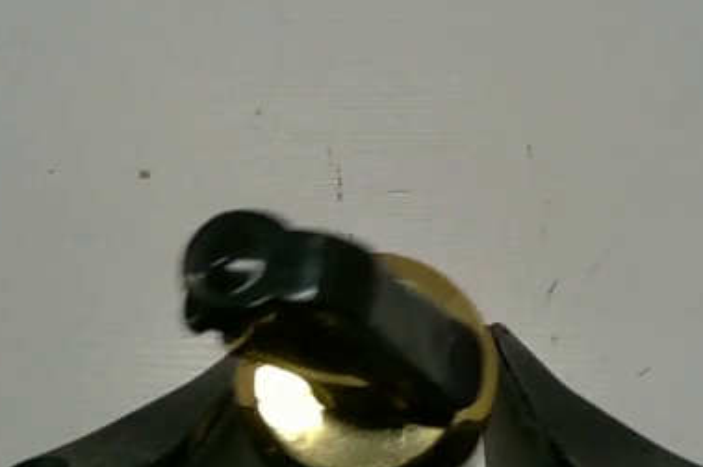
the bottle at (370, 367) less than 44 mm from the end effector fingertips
nope
